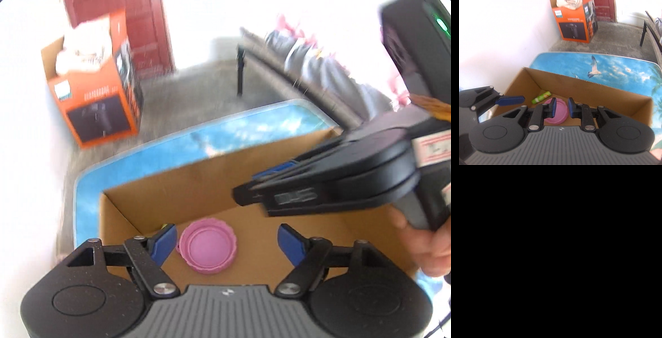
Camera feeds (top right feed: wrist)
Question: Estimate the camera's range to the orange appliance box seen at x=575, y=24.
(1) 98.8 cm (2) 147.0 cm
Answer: (1)

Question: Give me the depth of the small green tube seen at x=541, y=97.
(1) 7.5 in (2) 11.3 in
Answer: (2)

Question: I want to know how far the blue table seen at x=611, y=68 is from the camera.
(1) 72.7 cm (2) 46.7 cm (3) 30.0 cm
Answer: (3)

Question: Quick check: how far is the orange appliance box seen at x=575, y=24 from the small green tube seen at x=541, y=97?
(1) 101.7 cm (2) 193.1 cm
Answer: (1)

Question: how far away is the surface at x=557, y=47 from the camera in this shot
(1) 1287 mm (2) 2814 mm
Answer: (1)

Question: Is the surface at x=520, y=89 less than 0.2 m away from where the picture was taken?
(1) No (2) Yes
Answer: (1)

